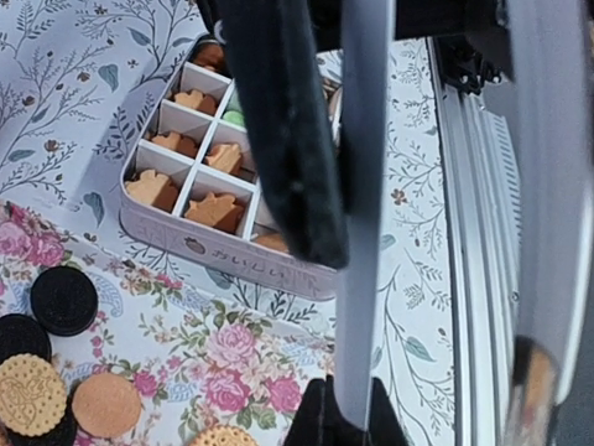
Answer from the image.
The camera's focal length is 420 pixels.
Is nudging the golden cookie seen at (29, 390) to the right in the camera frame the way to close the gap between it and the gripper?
yes
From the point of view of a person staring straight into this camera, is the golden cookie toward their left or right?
right
